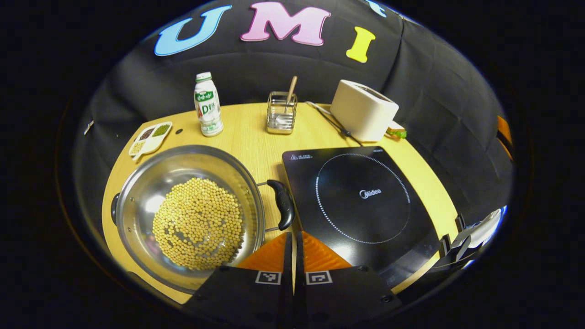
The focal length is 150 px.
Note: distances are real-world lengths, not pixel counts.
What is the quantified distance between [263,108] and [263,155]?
0.28 m

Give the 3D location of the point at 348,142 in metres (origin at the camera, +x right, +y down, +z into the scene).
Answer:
(0.166, -0.084, 0.410)

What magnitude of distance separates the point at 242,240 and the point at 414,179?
0.47 meters

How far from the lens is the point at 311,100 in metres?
0.69

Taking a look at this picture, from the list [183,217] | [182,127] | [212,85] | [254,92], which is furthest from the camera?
[254,92]

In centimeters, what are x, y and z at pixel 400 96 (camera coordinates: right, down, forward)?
(68.6, -50.9, 63.6)

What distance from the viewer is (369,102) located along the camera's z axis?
0.32 meters

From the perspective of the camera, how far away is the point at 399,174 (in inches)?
10.16

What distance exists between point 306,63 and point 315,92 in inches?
7.27

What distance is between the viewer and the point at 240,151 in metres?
0.33

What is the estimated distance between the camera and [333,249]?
0.515ft

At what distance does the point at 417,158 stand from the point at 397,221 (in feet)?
1.28

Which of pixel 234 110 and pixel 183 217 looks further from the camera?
pixel 234 110

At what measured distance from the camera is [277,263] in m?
0.08

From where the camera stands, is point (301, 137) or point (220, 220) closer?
point (220, 220)

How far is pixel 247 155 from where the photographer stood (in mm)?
329

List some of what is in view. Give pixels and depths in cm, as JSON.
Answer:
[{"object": "steel pot", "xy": [189, 215], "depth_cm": 19.2}, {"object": "wooden bench", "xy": [247, 137], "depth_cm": 37.4}, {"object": "cooktop", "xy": [360, 205], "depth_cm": 20.4}]

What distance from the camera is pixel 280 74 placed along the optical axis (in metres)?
0.53
